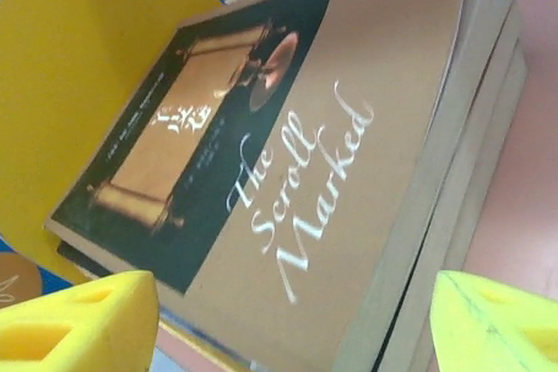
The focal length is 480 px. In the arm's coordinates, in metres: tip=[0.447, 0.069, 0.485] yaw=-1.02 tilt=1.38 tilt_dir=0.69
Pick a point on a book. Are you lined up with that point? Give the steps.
Book: at (267, 174)
Where the gripper would land, going straight down: (375, 357)
Error right in the image ≈ -0.025 m
Error up in the image ≈ 0.062 m
Image right, in the arm's axes = (cos(yaw), sin(yaw)) = (cos(-1.02), sin(-1.02)) = (0.523, -0.852)
Image up, in the arm's axes = (-sin(yaw), cos(yaw)) = (0.852, 0.523)
Move = error right * image right + error up * image up = -0.025 * (0.523, -0.852) + 0.062 * (0.852, 0.523) = (0.040, 0.054) m
New position = tip + move = (0.447, 0.069) + (0.040, 0.054) = (0.487, 0.123) m
Distance to move = sqrt(0.040^2 + 0.054^2) = 0.067 m
Lined up (within 0.02 m)? 0.067 >= 0.02, so no
